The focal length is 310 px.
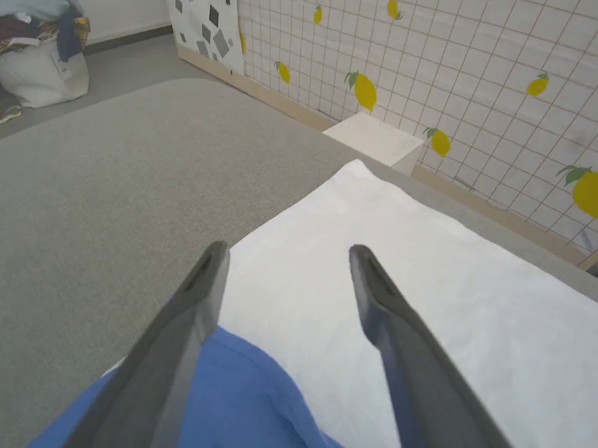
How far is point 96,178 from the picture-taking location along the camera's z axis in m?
0.34

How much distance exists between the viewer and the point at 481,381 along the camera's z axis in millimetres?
216

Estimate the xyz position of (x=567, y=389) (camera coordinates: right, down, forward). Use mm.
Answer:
(187, 116, 219)

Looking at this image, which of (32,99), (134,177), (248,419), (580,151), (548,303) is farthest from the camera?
(32,99)

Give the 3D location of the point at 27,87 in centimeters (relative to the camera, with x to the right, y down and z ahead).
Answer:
(-118.4, -59.8, 122.1)

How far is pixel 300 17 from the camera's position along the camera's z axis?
94.4 cm

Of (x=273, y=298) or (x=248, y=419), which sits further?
(x=273, y=298)

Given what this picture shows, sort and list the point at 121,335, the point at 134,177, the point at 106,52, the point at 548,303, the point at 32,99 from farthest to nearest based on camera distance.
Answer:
1. the point at 106,52
2. the point at 32,99
3. the point at 134,177
4. the point at 548,303
5. the point at 121,335

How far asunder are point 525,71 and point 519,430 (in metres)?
0.70

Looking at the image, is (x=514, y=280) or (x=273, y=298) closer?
(x=273, y=298)

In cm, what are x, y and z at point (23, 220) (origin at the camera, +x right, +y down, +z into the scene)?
(-28.9, -0.3, 29.8)

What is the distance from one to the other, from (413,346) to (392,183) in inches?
12.43

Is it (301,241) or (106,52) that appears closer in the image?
(301,241)

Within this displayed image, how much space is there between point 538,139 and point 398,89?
34.7cm

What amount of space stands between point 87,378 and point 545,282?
0.39 metres

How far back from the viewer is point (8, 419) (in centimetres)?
18.9

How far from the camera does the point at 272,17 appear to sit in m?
1.01

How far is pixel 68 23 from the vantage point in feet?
3.82

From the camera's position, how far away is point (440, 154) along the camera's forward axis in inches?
33.95

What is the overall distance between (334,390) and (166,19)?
235.4 centimetres

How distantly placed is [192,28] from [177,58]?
1.083 feet

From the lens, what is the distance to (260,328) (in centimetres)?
23.0

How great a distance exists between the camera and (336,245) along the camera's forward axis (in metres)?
0.29
